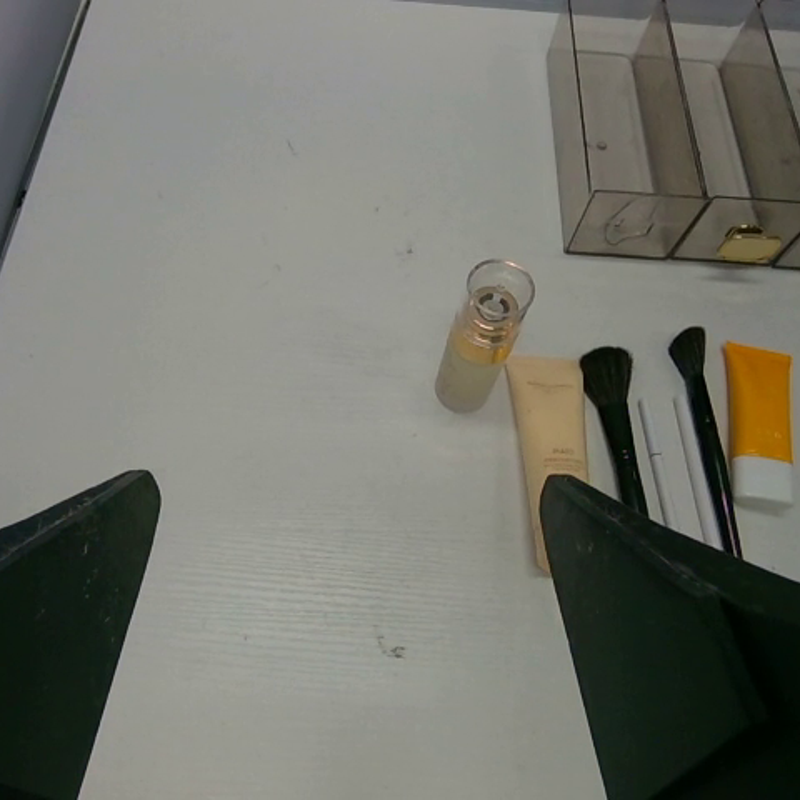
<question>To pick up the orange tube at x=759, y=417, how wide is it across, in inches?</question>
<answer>1.5</answer>
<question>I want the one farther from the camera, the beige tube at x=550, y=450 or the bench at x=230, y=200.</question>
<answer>bench</answer>
